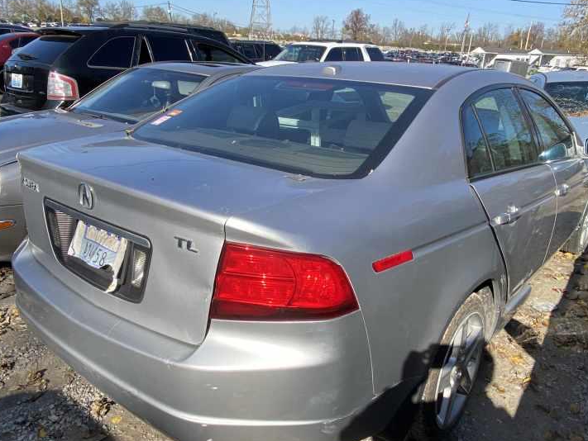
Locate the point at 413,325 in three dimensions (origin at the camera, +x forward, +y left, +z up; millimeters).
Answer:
(1873, -445, -393)

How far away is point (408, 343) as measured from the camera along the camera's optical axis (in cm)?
186

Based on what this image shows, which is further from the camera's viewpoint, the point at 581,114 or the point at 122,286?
the point at 581,114

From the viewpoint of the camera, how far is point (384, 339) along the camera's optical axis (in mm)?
1743

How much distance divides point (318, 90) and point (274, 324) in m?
1.50

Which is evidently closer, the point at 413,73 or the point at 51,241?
the point at 51,241

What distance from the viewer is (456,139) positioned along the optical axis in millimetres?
2308

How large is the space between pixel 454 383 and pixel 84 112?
381 centimetres

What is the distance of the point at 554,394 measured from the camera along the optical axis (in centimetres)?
290

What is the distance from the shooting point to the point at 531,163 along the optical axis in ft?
9.85

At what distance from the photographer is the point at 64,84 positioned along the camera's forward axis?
18.7 ft

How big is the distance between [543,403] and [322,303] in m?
1.97

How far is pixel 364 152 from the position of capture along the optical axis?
2.12 meters

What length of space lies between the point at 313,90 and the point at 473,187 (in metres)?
0.97

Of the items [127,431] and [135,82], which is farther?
[135,82]

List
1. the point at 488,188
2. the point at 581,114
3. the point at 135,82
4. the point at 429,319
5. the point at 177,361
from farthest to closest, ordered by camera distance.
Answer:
the point at 581,114 → the point at 135,82 → the point at 488,188 → the point at 429,319 → the point at 177,361

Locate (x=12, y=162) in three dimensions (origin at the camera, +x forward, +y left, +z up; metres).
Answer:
(3.56, 1.93, 0.40)

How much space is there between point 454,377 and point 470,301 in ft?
1.24

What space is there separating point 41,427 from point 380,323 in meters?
1.79

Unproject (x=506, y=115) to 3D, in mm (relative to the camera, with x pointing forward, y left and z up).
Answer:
(2933, -1228, 607)

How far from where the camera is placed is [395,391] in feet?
6.10

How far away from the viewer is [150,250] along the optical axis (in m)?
1.77

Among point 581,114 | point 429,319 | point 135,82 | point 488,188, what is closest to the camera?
point 429,319
